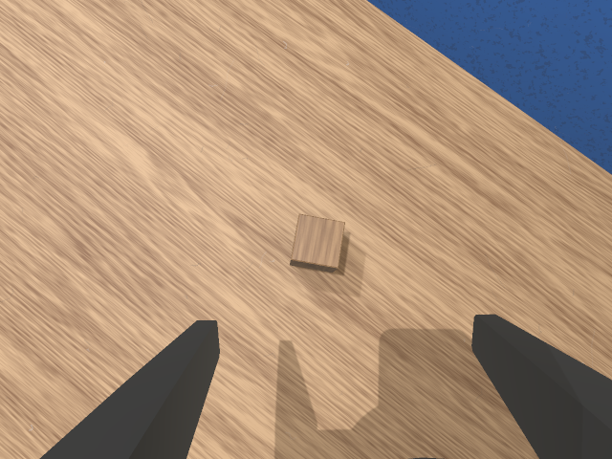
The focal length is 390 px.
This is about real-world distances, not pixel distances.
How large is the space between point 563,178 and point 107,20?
1.062 ft

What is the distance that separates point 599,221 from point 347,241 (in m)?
0.168

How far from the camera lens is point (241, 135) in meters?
0.252

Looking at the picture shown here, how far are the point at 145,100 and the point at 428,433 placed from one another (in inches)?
10.49

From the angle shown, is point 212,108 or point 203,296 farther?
point 212,108

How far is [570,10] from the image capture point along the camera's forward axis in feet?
1.738

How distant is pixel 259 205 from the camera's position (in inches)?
9.60

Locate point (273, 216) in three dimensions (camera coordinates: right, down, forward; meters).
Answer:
(-0.021, -0.008, 0.243)

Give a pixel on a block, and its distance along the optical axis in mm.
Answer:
[317, 243], 215 mm

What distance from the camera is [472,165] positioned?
0.259 metres

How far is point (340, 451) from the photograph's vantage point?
21.9 cm

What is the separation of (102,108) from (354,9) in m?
0.184

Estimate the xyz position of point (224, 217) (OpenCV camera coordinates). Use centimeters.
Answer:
(-5.0, -0.7, 24.1)

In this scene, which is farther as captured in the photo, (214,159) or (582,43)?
(582,43)

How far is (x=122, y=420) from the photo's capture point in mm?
71

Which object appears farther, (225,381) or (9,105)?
(9,105)

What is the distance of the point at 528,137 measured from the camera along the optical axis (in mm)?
266

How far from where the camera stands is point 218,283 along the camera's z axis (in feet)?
0.763
